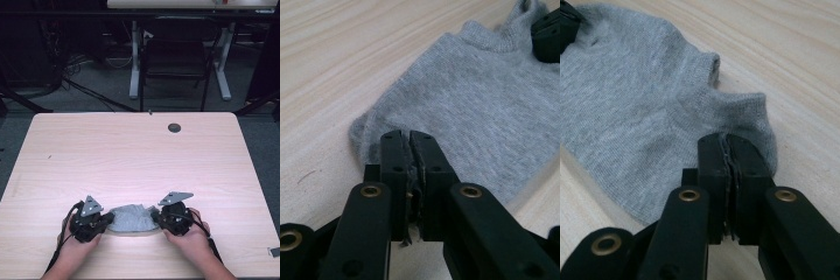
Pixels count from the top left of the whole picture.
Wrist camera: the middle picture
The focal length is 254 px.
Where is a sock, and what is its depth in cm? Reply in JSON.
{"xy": [492, 105], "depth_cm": 12.8}
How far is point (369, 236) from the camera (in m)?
0.06
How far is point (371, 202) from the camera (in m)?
0.07
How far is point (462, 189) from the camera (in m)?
0.07
